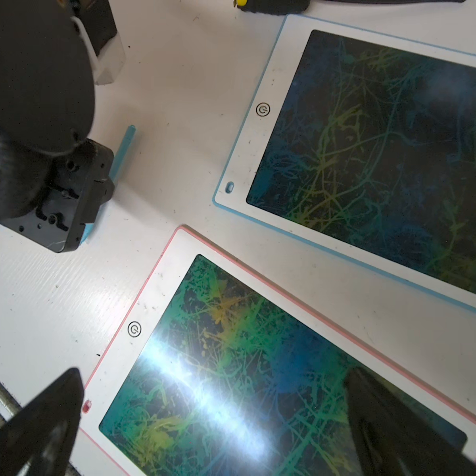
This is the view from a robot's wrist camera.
1. Check whether the end effector's approach axis comes within 50 millimetres of the pink-framed tablet near (216, 389). (yes/no)
no
2. find the forward offset of the pink-framed tablet near (216, 389) from the fingertips along the gripper's axis
Tell me briefly.
79 millimetres in the pointing direction.
